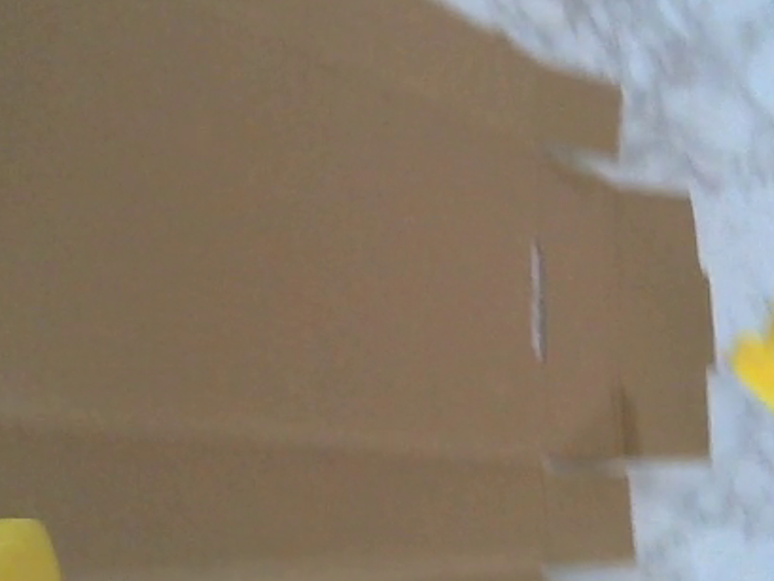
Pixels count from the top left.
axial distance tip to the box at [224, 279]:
16.6 cm
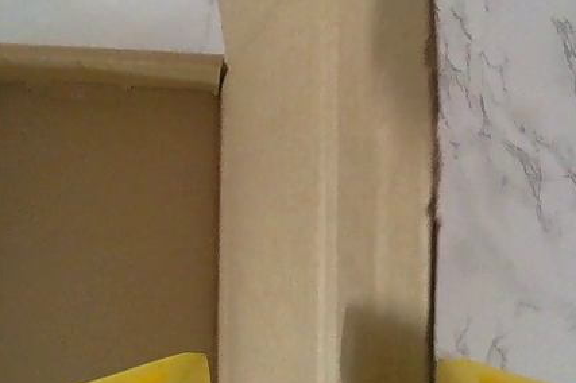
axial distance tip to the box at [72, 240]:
18.3 cm
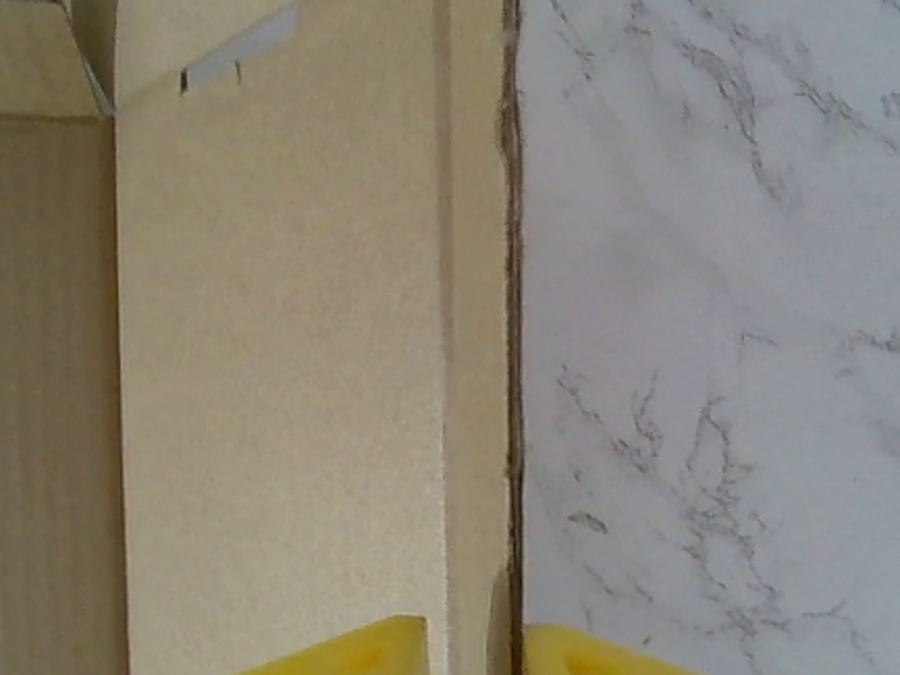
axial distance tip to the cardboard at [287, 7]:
12.1 cm
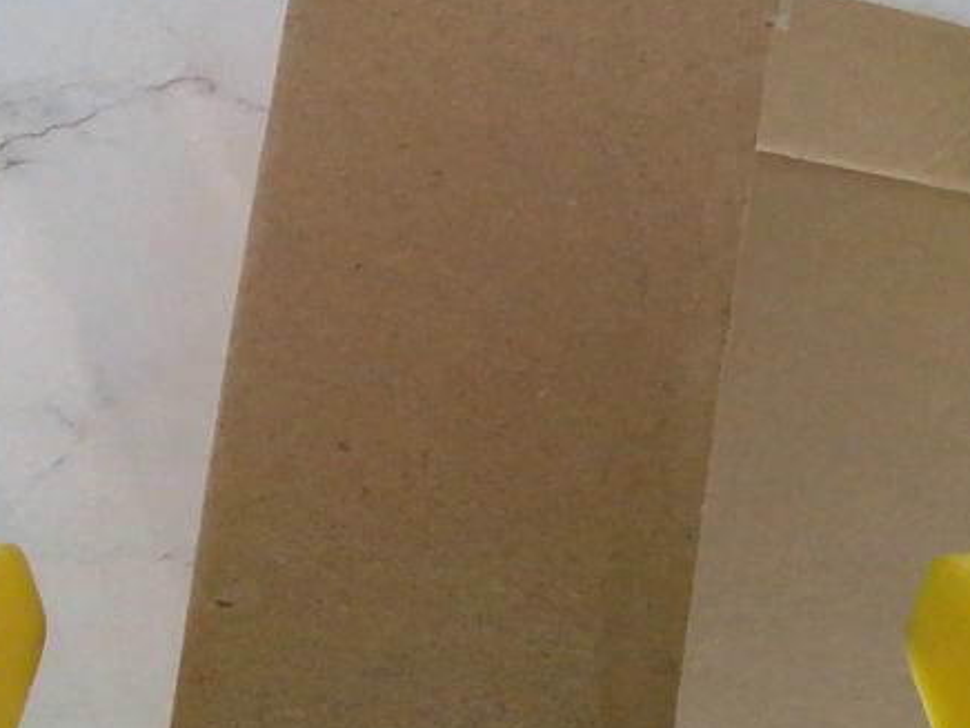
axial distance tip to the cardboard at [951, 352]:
16.5 cm
